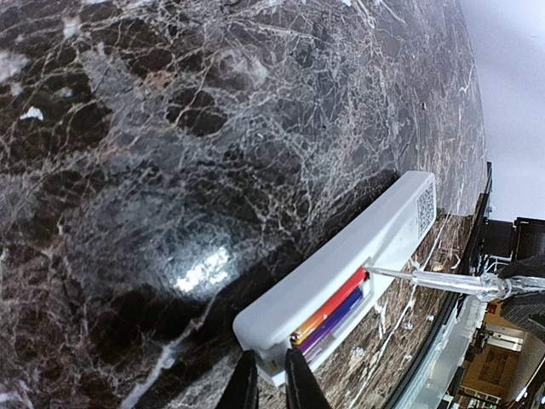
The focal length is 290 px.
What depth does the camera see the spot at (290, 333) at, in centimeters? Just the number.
9.2

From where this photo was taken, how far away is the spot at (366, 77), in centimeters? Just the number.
14.2

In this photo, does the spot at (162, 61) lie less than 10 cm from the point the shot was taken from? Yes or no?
yes

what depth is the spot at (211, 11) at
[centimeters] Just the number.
8.2

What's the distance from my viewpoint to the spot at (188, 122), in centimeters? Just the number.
8.3

